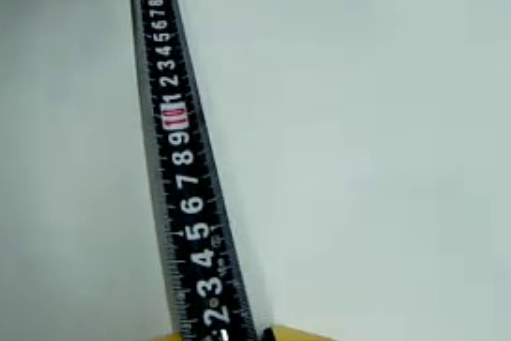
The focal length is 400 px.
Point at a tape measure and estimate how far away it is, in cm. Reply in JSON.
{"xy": [206, 289], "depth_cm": 12.5}
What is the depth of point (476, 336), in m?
0.119
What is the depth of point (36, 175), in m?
0.165
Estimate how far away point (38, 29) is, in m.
0.218
